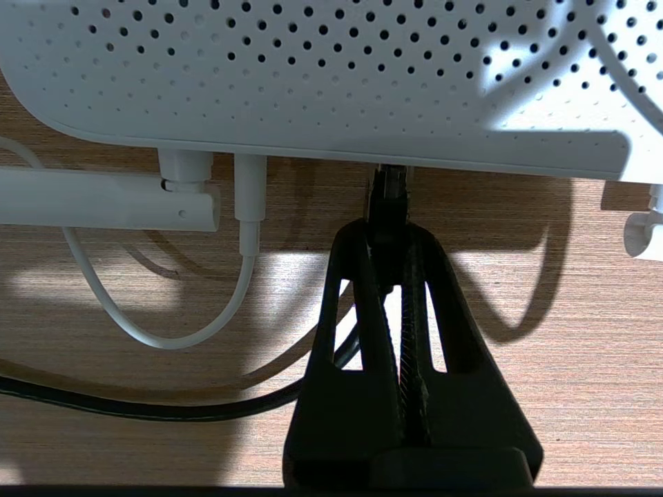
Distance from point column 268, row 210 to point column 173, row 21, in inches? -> 2.4 inches
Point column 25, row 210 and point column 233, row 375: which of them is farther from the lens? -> point column 233, row 375
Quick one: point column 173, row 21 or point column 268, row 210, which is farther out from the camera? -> point column 268, row 210
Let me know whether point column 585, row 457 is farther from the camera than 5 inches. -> yes
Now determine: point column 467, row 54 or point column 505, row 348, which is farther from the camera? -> point column 505, row 348
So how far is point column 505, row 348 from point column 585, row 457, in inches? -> 2.5 inches
